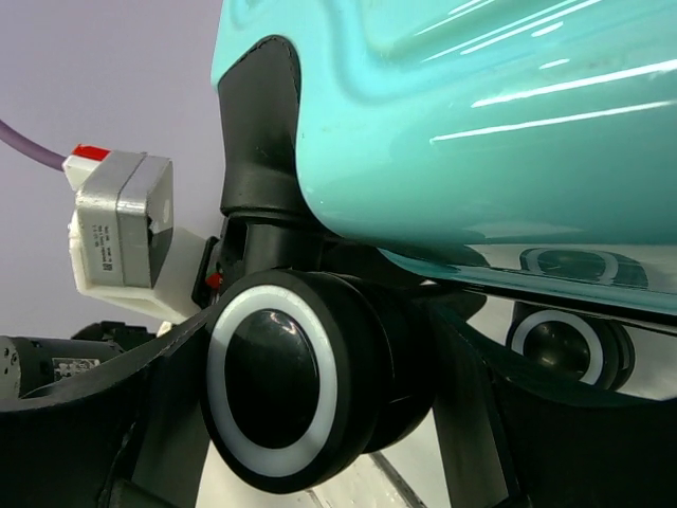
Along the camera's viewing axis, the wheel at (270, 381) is 11.0 cm out.
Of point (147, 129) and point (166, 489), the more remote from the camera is point (147, 129).
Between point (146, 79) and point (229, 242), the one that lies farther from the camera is point (146, 79).
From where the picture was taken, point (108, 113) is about 57.5 cm away.
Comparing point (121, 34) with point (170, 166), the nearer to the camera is point (170, 166).
